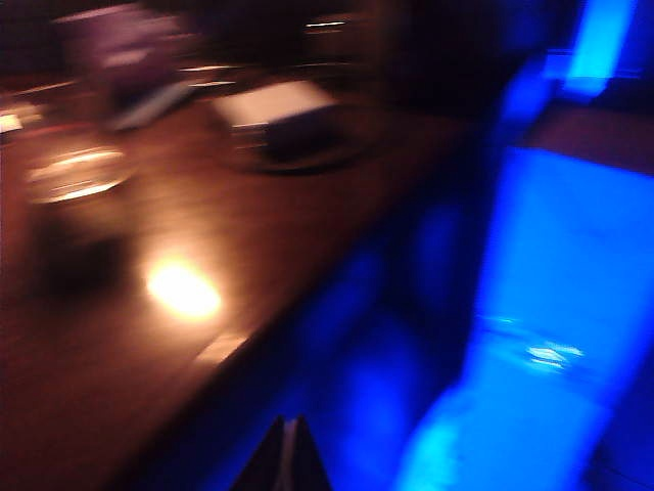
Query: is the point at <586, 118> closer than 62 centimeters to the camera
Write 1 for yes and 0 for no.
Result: 1
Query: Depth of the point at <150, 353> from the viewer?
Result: approx. 24.7 centimeters
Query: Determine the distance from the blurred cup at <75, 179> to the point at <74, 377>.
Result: approx. 22.1 centimeters
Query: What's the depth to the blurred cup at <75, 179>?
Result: approx. 39.9 centimeters
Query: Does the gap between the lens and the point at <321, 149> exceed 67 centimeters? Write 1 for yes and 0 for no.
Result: 0
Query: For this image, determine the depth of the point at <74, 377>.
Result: approx. 23.8 centimeters
